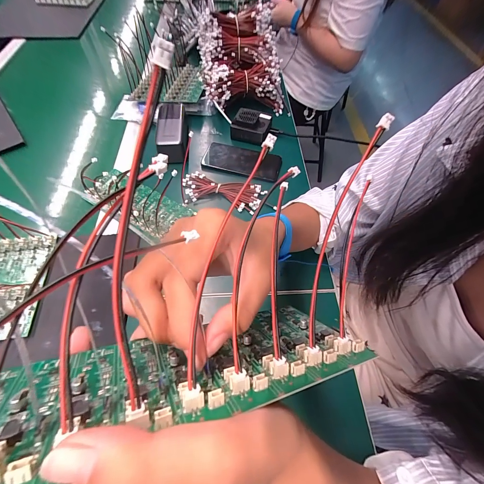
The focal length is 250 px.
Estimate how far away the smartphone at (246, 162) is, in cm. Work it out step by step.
Edge pixels: (204, 154), (280, 170)
True size across the line of sight ≈ 15.7 cm
Size in pixels = √((280 - 204)² + (170 - 154)²) = 78 px
Distance = focal length · true size / size in pixels = 250 · 15.7 / 78 = 50.3 cm
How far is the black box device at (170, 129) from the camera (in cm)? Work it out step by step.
Edge pixels: (174, 102), (170, 164)
True size across the line of sight ≈ 12.9 cm
Size in pixels = √((174 - 170)² + (164 - 102)²) = 62 px
Distance = focal length · true size / size in pixels = 250 · 12.9 / 62 = 52.0 cm
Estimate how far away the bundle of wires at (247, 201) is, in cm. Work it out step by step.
Edge pixels: (182, 185), (260, 200)
True size across the line of sight ≈ 15.0 cm
Size in pixels = √((260 - 182)² + (200 - 185)²) = 79 px
Distance = focal length · true size / size in pixels = 250 · 15.0 / 79 = 47.5 cm
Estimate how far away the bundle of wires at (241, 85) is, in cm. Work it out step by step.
Edge pixels: (204, 88), (281, 88)
True size across the line of sight ≈ 18.1 cm
Size in pixels = 281 - 204 = 77 px
Distance = focal length · true size / size in pixels = 250 · 18.1 / 77 = 58.8 cm
